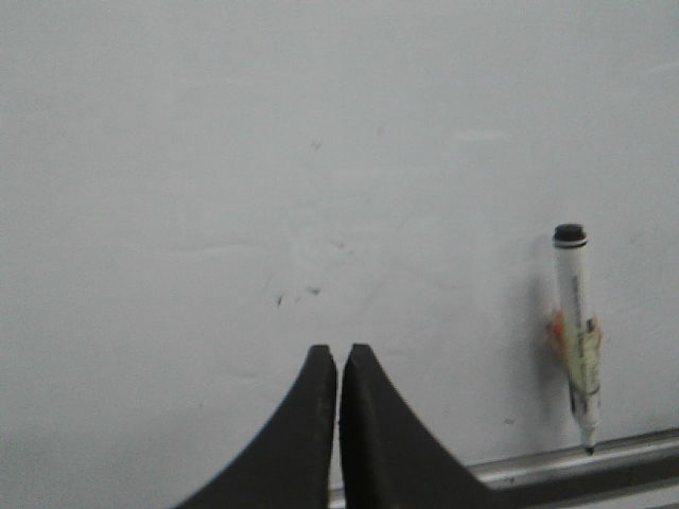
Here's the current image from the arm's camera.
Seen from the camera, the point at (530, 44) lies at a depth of 23 centimeters.
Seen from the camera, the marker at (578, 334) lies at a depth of 25 centimeters.
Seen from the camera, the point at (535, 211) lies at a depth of 25 centimeters.
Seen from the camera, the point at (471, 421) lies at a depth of 27 centimeters.
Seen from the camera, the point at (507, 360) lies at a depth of 27 centimeters.
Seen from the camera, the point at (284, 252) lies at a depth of 23 centimeters.
